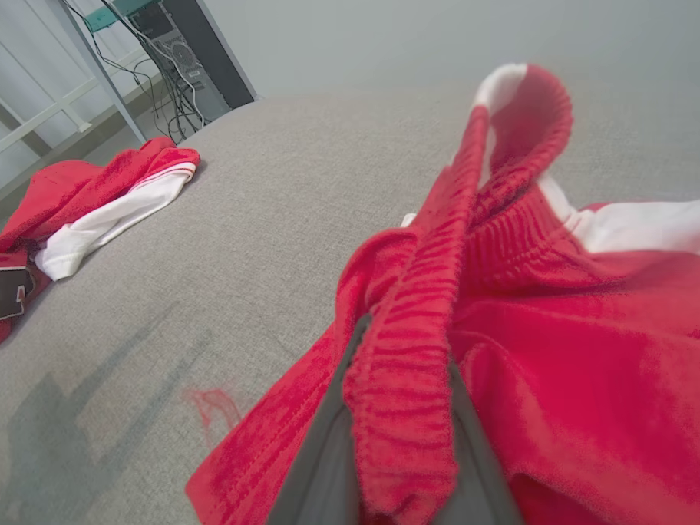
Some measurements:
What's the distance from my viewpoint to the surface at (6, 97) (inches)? 75.7in
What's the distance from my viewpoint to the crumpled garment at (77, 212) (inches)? 14.0in
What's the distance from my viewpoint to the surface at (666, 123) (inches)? 7.4in
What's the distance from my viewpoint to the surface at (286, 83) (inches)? 34.2in
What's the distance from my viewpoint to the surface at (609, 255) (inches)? 4.6in
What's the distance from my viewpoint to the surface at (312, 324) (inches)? 7.2in
